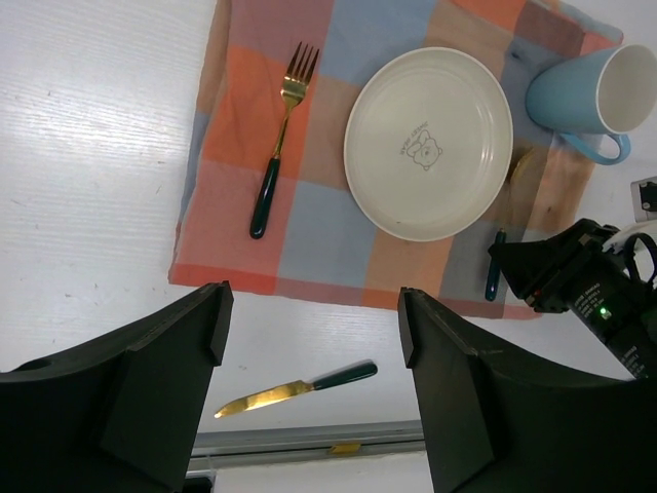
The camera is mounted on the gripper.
How far apart are the point at column 33, row 40 and the point at column 597, row 321 in real space, point to point? Roughly is fine. -> 0.53 m
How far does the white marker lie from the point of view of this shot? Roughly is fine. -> not in the image
Where in the image do you see the plate, and how far from the camera (in metres)? -> column 452, row 194, 0.47 m
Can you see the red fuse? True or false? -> false
How far is the small printed bear from where the picture was taken? Roughly is fine. -> 0.44 m
